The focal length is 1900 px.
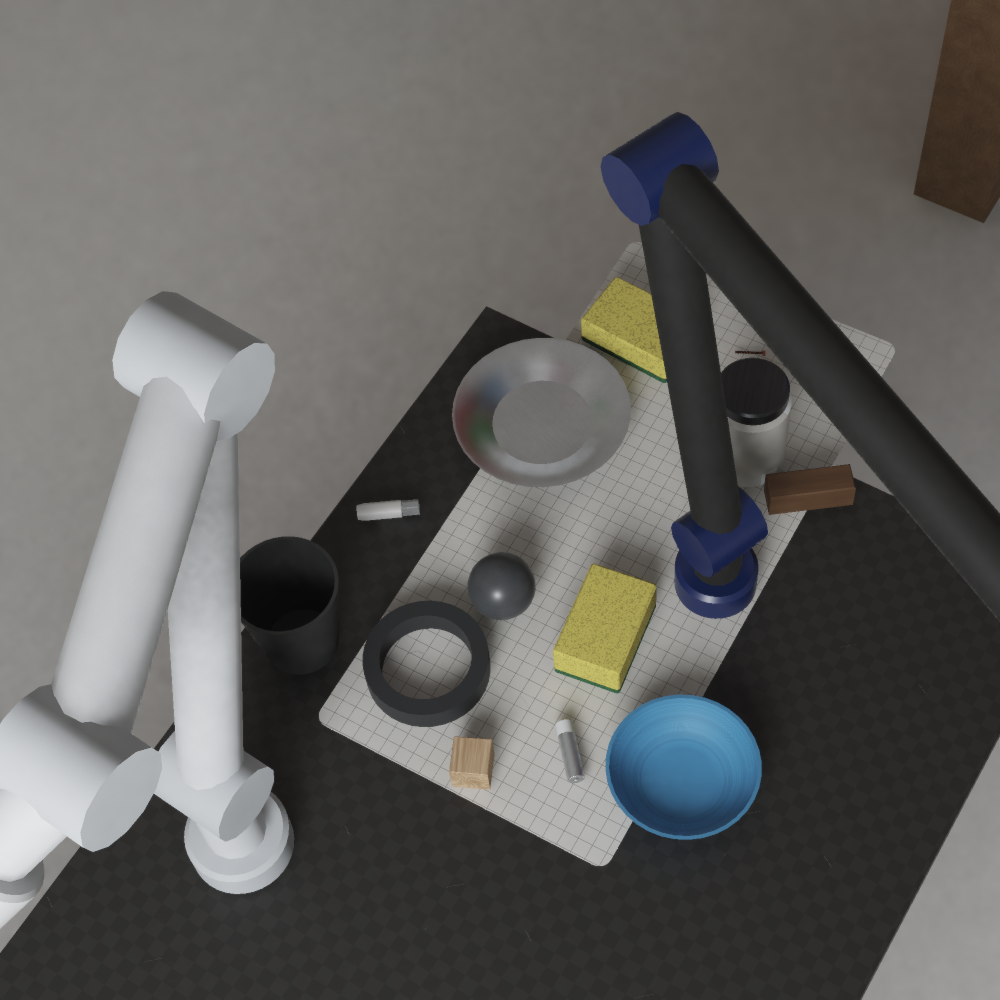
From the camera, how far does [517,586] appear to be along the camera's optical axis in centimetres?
155.2

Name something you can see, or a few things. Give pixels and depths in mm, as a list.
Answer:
- sponge (625, 328): 1699 mm
- cup (290, 601): 1595 mm

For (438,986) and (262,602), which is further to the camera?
(262,602)

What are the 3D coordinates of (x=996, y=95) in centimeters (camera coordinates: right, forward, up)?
(70.8, 270.8, 57.7)

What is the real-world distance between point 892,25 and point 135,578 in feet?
8.031

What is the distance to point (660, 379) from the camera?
1702 mm

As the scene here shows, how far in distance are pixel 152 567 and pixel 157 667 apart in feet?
5.391

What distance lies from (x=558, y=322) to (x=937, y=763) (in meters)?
1.488

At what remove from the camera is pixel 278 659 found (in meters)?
1.550

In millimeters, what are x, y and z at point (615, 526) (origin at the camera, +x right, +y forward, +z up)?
(99, 1633, -23)

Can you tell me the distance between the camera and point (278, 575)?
156.5 centimetres

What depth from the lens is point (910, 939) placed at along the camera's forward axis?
237.2cm

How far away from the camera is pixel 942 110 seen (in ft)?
9.158

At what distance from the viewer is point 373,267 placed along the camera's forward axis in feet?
9.731

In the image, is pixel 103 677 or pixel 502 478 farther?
pixel 502 478

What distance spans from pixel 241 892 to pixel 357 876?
0.091m

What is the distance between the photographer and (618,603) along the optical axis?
1.552 meters

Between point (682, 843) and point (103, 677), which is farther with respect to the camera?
point (682, 843)
